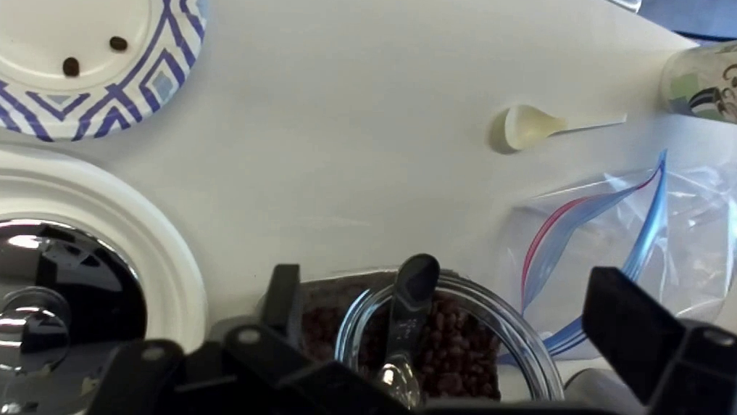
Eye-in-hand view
[INFO] camera range to the black-handled spoon at x=409, y=315 (cm): 28.7
[INFO] estimated depth of the spot at pixel x=32, y=352 (cm): 29.6
[INFO] farther from viewpoint the spot at pixel x=675, y=3 vs the spot at pixel x=9, y=192: spot at pixel x=675, y=3
[INFO] depth at the spot at pixel x=64, y=178 (cm): 28.7
[INFO] camera-to-spot at pixel x=340, y=168 distance (cm): 38.0
[INFO] the spot at pixel x=557, y=53 farther than the spot at pixel x=204, y=244 by (cm): 10.1
